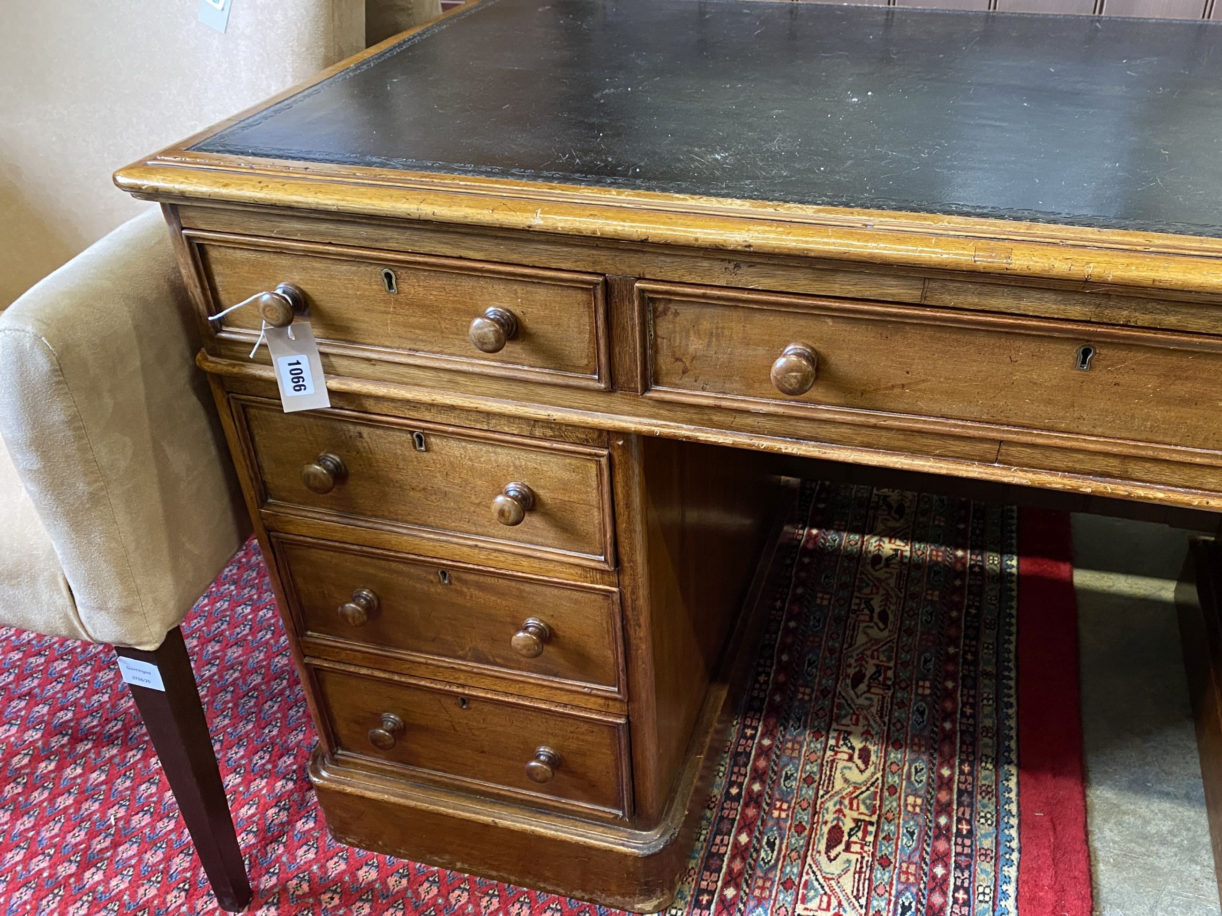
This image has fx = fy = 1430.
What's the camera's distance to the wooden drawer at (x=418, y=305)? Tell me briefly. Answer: The range from the camera to the wooden drawer at (x=418, y=305) is 118.5 cm.
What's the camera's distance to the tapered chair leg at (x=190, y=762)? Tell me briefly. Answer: The range from the camera to the tapered chair leg at (x=190, y=762) is 143.7 cm.
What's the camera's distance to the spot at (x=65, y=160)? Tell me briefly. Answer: The range from the camera to the spot at (x=65, y=160) is 164.2 cm.
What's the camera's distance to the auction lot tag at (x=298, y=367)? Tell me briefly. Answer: The range from the camera to the auction lot tag at (x=298, y=367) is 123.6 cm.
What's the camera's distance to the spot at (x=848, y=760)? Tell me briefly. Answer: The range from the camera to the spot at (x=848, y=760) is 173.7 cm.
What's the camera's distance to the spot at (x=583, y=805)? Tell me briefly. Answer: The range from the camera to the spot at (x=583, y=805) is 150.9 cm.
